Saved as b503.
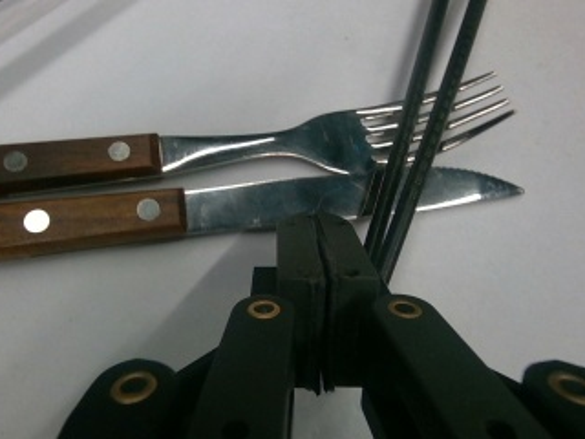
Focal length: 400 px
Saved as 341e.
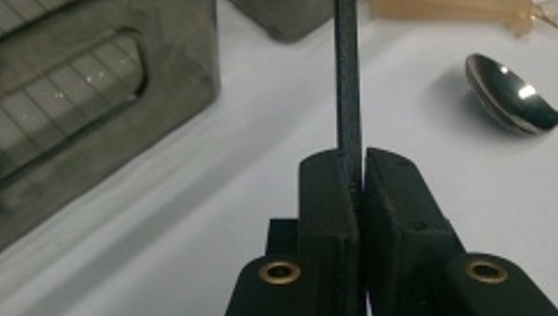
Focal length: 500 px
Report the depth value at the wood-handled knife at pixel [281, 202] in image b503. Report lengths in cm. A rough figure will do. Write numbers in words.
twelve centimetres
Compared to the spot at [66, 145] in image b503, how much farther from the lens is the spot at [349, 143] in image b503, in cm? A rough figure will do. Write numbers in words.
two centimetres
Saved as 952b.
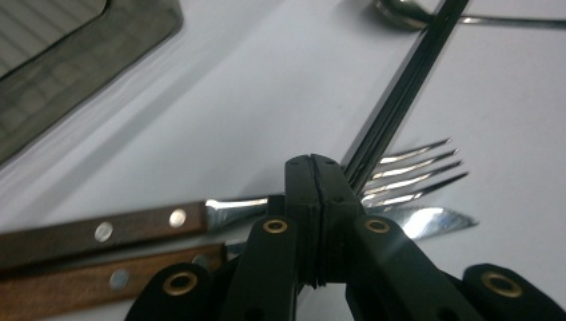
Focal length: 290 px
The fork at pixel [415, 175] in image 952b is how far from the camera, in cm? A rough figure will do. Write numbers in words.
fourteen centimetres
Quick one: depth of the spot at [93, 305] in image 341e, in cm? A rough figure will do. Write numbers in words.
seventeen centimetres
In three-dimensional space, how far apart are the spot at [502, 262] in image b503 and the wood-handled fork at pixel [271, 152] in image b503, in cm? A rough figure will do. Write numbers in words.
eight centimetres
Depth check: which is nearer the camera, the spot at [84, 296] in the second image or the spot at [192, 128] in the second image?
the spot at [84, 296] in the second image
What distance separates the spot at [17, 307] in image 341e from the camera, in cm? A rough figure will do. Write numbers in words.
sixteen centimetres
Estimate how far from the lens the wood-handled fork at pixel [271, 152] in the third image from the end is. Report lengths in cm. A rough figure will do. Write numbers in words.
twelve centimetres
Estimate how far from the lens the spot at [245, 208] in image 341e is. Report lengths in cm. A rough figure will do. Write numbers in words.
nineteen centimetres
